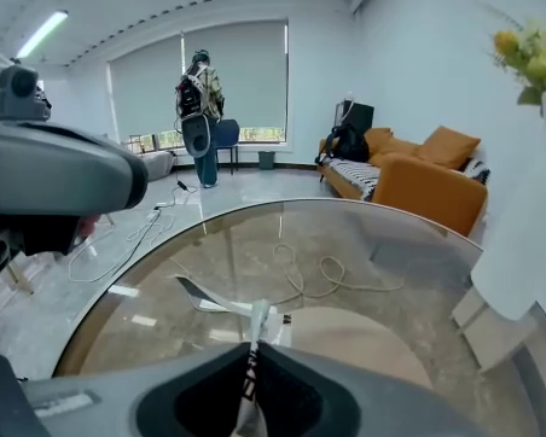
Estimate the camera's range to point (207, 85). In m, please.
Around 2.038 m.
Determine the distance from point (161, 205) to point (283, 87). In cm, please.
roughly 278.2 cm
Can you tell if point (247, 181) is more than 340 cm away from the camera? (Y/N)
N
